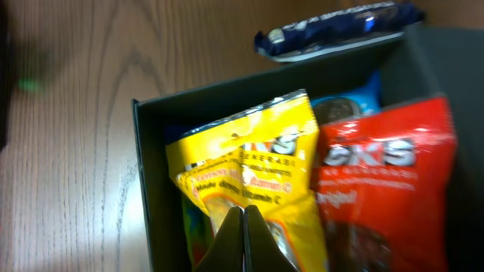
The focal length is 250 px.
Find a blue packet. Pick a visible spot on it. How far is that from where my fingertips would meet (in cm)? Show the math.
Where the fingertips would meet: pixel (239, 224), depth: about 9.5 cm
Blue packet: pixel (340, 30), depth: about 21.7 cm
Ahead = object depth - fingertip depth = 21.7 - 9.5 = 12.2 cm
Right of the fingertips: about 9.0 cm
Down from the fingertips: about -12.8 cm
Total distance = sqrt(ahead^2 + right^2 + down^2) = sqrt(12.2^2 + 9.0^2 + (-12.8)^2) = 19.8 cm
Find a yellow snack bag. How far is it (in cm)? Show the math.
Pixel: (240, 159)
Edges: (181, 189), (308, 181)
Apparent span = sqrt((308 - 181)^2 + (189 - 181)^2) = 127 px
Real span: about 8.7 cm
Depth = focal length * real span / apparent span = 250 * 8.7 / 127 = 17.1 cm
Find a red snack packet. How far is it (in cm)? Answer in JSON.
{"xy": [386, 152], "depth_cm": 14.1}
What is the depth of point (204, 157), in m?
0.169
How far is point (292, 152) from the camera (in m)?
0.151
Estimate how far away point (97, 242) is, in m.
0.230
